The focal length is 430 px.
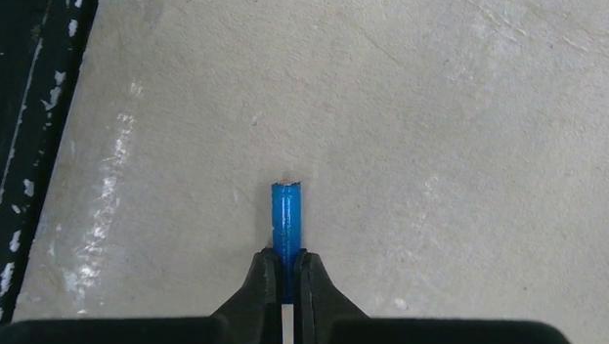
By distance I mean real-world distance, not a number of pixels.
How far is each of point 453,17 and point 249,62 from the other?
75 mm

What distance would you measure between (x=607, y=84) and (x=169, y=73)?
162 mm

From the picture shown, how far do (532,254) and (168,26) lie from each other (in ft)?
0.53

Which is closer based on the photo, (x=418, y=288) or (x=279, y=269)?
(x=279, y=269)

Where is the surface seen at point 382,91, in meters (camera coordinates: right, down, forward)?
(0.028, -0.029, 0.154)

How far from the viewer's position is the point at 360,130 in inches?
6.13

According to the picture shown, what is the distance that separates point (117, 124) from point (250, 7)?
62mm

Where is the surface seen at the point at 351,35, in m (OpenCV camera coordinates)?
(0.016, -0.048, 0.151)

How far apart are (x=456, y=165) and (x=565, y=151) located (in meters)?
0.04

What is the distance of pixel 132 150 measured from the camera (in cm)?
15.0

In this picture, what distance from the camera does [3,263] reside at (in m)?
0.15

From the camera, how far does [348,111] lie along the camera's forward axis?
6.08 inches

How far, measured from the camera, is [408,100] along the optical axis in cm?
15.6

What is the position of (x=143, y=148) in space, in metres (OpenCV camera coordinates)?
(-0.058, -0.009, 0.150)

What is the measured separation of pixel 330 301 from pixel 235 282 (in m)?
0.08

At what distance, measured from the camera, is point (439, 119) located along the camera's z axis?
0.517 ft

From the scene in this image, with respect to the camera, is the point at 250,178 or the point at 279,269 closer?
the point at 279,269

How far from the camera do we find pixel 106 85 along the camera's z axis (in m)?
0.15

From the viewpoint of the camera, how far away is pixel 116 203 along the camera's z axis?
152mm

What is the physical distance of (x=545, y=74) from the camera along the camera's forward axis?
159 millimetres
